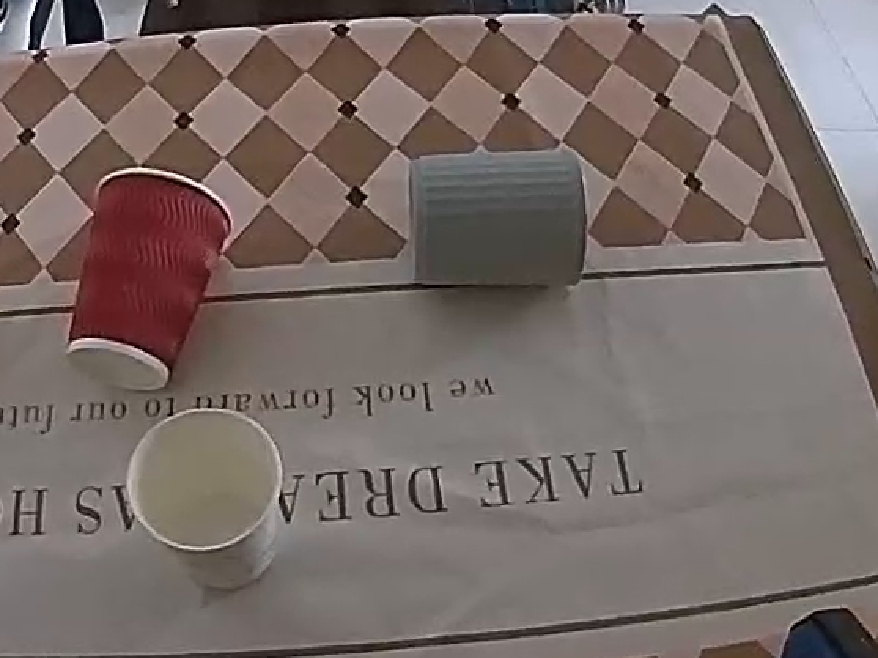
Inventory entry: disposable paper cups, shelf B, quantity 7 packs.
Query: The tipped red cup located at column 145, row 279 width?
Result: Approximately 7.6 cm
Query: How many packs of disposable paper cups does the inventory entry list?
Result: The entry lists 7 packs of disposable paper cups.
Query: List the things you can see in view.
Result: Red cup, grey-green ribbed cup, white cup, patterned tablecloth, table
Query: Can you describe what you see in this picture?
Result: Three cups in different colours are on a table covered with a cloth that has a diamond pattern and upside-down printed text.
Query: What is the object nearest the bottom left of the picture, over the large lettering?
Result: A white paper cup
